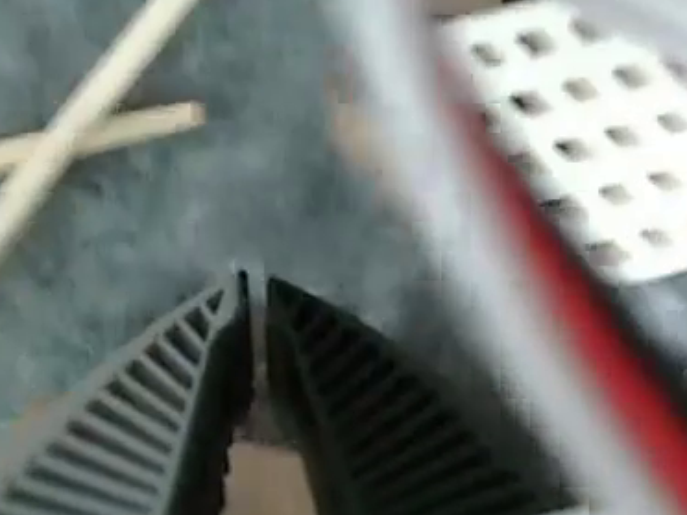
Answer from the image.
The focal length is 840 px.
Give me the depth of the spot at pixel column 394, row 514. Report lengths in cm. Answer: 8.7 centimetres
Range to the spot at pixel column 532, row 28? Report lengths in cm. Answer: 11.4 centimetres
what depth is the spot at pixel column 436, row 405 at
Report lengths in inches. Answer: 4.1 inches
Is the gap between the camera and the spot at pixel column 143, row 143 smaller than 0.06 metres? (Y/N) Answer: N
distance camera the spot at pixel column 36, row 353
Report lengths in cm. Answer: 14.9 centimetres
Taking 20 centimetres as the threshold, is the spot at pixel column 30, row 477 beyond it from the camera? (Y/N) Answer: N
